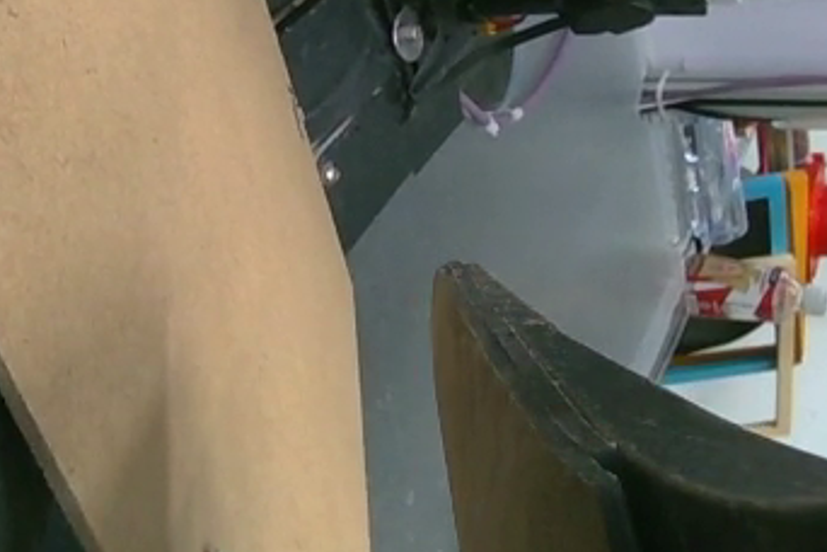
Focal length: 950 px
<question>Please report the distance between the fingertips and the board at 15,49. [inches] Roughly is fine.</question>
<answer>about 2 in</answer>
